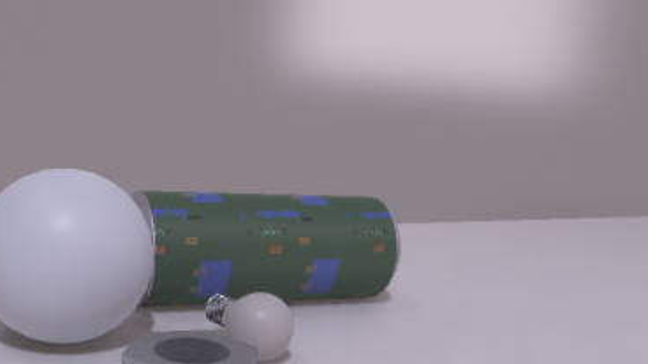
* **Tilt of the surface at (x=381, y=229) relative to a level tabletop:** 58°
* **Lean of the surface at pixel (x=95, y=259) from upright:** 12°
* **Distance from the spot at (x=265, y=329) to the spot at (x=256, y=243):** 7.1cm
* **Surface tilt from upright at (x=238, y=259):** 2°
